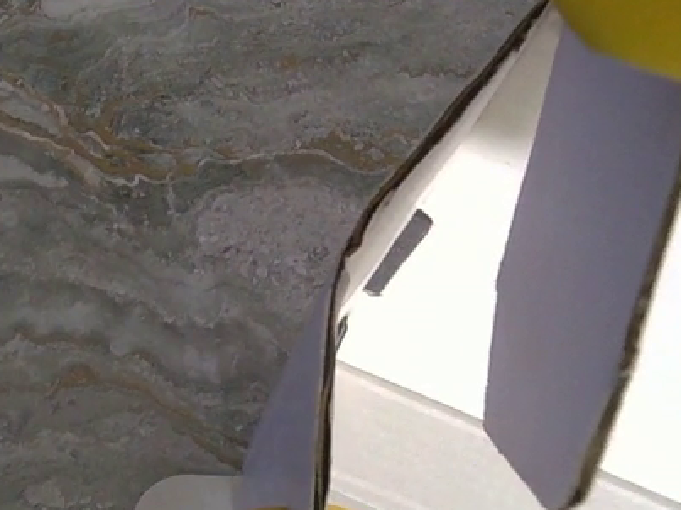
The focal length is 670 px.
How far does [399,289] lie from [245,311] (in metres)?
0.053

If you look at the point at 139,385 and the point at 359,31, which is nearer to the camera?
the point at 139,385

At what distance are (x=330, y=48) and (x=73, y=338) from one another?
0.148m

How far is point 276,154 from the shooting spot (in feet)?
0.775

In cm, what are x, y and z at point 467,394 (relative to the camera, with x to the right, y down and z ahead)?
(4.1, 4.5, 21.6)

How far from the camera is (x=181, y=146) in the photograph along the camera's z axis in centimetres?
22.8

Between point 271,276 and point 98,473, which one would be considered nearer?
point 98,473

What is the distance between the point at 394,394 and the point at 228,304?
59mm

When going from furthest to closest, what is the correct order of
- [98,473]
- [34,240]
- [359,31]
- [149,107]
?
[359,31]
[149,107]
[34,240]
[98,473]

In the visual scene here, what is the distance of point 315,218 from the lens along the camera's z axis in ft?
0.752

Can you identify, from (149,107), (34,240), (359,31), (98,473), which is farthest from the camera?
(359,31)

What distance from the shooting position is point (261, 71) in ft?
0.822

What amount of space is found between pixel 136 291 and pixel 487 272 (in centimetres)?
12.0

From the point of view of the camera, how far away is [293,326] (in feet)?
0.689

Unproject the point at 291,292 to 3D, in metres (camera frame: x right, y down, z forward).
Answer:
(-0.016, 0.012, 0.215)

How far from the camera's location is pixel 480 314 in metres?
0.230

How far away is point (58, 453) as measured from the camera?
0.175 m

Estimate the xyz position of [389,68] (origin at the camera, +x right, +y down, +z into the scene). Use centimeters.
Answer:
(1.9, -7.2, 26.7)

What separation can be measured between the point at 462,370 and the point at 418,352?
0.016 m

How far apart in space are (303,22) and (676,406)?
19.6 centimetres

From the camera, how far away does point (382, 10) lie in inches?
11.00

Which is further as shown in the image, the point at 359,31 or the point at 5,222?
the point at 359,31

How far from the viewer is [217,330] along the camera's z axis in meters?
0.203
